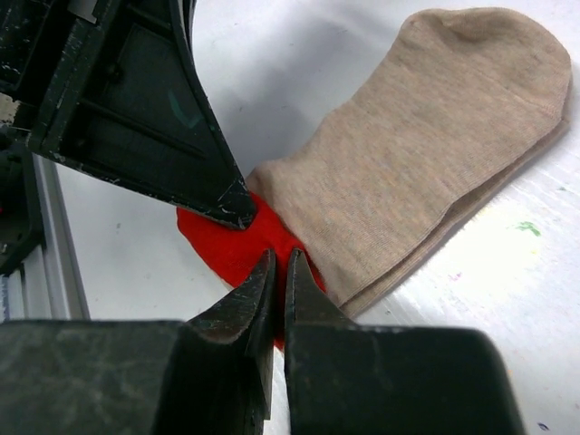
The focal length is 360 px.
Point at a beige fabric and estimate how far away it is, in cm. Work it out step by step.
Position in the image: (462, 103)
Edge pixels: (302, 241), (540, 25)
Apparent size = √((540 − 302)² + (241 − 25)²) = 321 px
Physical size ≈ 12.6 cm
Distance = focal length × physical size / apparent size = 360 × 12.6 / 321 = 14.1 cm
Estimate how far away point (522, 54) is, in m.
0.136
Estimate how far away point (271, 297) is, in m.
0.100
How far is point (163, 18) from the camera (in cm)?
12.8
